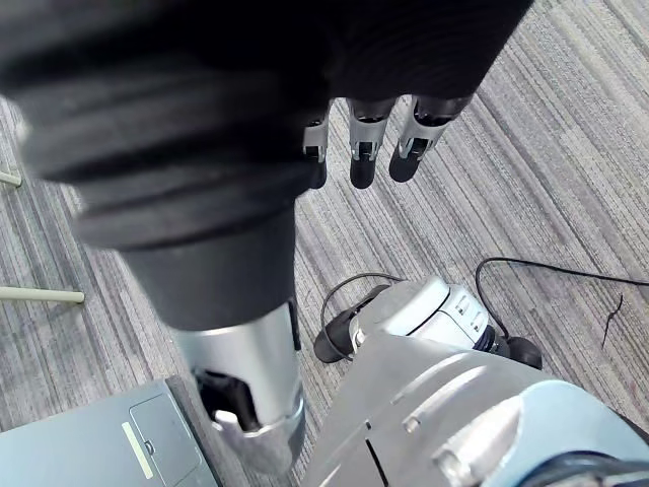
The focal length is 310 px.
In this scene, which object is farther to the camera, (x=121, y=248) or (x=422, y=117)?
(x=422, y=117)

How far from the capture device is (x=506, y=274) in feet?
1.740

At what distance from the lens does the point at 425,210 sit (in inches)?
22.37

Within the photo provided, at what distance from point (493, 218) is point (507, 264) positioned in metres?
0.083

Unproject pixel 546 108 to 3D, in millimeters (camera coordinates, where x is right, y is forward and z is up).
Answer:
(412, 542, 261)

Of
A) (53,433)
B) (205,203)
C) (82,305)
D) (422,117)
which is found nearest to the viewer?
(205,203)

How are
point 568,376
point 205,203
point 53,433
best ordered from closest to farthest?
point 205,203, point 53,433, point 568,376

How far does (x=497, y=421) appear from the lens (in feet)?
0.284

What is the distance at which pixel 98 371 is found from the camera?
658 mm

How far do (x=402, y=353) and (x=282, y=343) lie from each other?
13.6 centimetres

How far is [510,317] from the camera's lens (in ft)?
1.715

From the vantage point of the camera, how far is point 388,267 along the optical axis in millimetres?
571

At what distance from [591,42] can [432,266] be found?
0.491 metres

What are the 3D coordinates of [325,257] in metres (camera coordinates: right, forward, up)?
(0.022, 0.597, -0.004)

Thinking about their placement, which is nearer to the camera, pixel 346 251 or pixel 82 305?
pixel 346 251

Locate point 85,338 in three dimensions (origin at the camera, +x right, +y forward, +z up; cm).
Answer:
(-49.7, 67.6, -18.1)

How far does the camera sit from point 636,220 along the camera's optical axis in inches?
19.67

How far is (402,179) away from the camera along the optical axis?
181mm

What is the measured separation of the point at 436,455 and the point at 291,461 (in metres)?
0.044

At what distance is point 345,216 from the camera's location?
598 mm

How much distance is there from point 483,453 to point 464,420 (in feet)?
0.034

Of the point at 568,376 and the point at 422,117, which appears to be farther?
the point at 568,376
